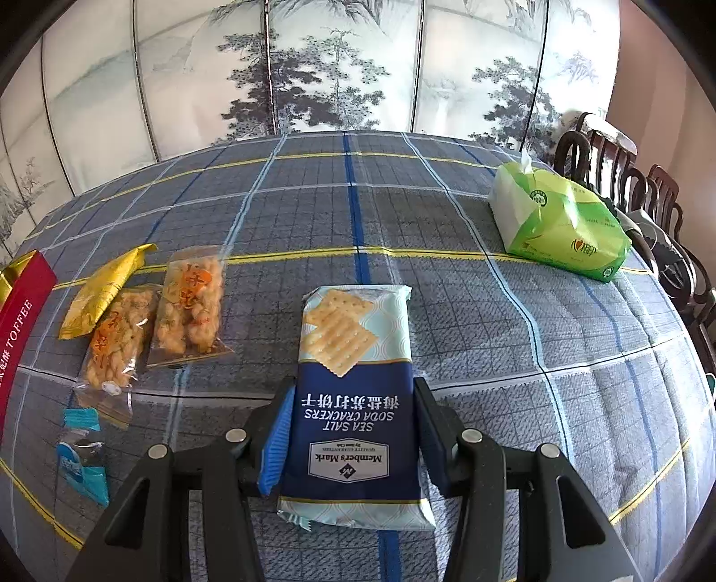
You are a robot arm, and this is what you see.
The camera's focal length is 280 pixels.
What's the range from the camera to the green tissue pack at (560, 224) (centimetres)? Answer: It's roughly 16.3 centimetres from the lens.
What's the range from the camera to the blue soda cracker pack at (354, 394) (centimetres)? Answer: It's roughly 10.6 centimetres from the lens.
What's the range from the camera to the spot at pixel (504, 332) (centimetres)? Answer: It's roughly 14.9 centimetres from the lens.
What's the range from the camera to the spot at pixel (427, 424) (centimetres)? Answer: It's roughly 8.5 centimetres from the lens.
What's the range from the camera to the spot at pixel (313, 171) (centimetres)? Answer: It's roughly 28.8 centimetres from the lens.
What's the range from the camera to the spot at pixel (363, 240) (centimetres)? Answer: It's roughly 20.2 centimetres from the lens.
